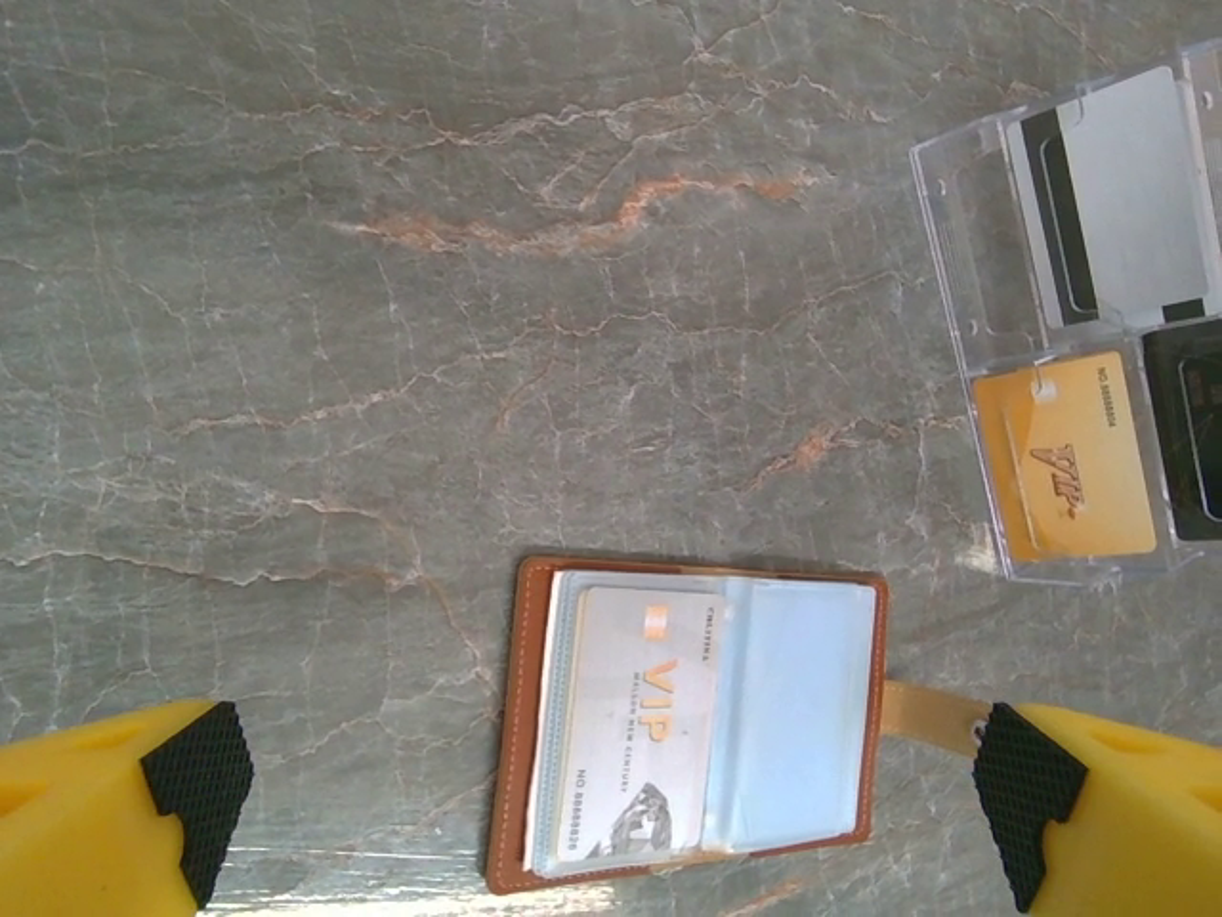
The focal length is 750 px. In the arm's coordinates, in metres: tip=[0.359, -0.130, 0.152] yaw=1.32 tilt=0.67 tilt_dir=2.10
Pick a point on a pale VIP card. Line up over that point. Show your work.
Pale VIP card: at (640, 734)
Going straight down, the gripper lands at: (377, 586)
Offset right in the picture: about 0.081 m
Offset up in the picture: about -0.055 m
Picture right, in the arm's axes = (cos(yaw), sin(yaw)) = (cos(1.32), sin(1.32)) = (0.248, 0.969)
Picture up, in the arm's axes = (-sin(yaw), cos(yaw)) = (-0.969, 0.248)
Move = offset right * picture right + offset up * picture up = 0.081 * (0.248, 0.969) + (-0.055) * (-0.969, 0.248) = (0.073, 0.065) m
New position = tip + move = (0.359, -0.130) + (0.073, 0.065) = (0.432, -0.065) m
Length of the move = sqrt(0.073^2 + 0.065^2) = 0.098 m
Already lined up (within 0.02 m)? 0.098 >= 0.02, so no
